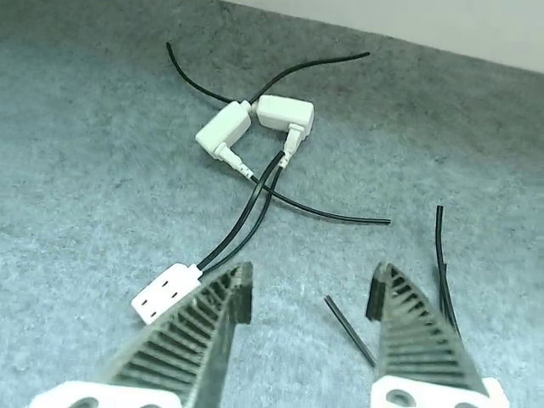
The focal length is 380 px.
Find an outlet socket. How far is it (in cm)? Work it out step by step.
Position in the image: (166, 291)
Opposite edges: (137, 313), (195, 267)
Size in pixels = sqrt((195 - 137)^2 + (313 - 267)^2) = 74 px
Actual size: about 5.6 cm
Depth = focal length * actual size / size in pixels = 380 * 5.6 / 74 = 28.8 cm
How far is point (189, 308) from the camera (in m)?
0.101
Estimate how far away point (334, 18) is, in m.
0.391
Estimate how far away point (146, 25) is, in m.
0.407
